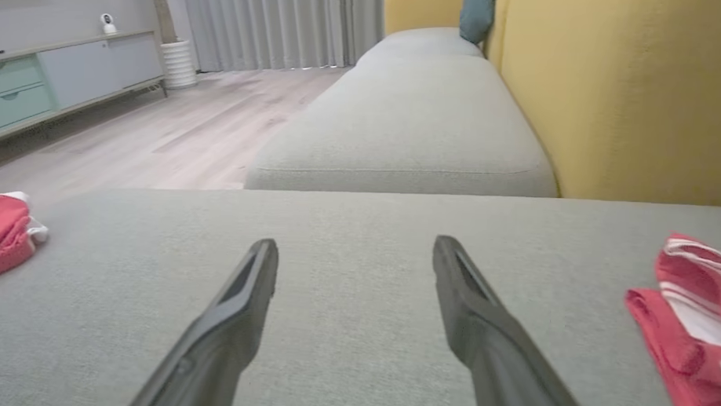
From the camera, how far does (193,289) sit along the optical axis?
0.33m

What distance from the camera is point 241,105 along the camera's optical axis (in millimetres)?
2623

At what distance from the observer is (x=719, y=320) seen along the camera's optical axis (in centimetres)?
24.4

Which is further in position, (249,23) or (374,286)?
(249,23)

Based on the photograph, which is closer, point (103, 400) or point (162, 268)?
point (103, 400)

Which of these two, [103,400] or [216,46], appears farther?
[216,46]

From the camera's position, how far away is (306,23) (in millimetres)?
3677

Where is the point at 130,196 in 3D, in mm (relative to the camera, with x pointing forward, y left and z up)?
(549, 333, 9)

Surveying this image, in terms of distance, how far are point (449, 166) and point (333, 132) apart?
244mm

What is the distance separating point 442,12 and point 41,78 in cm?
243.1

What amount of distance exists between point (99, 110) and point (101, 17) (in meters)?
0.68

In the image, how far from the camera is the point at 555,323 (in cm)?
26.9

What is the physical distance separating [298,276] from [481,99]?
2.466ft

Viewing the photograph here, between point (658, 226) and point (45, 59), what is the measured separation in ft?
9.04

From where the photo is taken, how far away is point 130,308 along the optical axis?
31.7cm

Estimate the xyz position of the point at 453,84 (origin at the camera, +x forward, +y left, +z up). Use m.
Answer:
(1.063, -0.252, 0.319)

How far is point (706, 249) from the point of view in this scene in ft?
0.82

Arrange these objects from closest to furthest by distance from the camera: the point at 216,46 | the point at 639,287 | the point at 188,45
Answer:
the point at 639,287, the point at 188,45, the point at 216,46

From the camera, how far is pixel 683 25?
442 millimetres

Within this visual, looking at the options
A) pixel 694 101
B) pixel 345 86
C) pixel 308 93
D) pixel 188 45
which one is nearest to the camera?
pixel 694 101

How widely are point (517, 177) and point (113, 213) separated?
594mm

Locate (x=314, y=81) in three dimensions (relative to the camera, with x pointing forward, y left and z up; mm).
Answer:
(3211, 376, 998)

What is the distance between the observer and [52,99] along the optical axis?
6.959ft
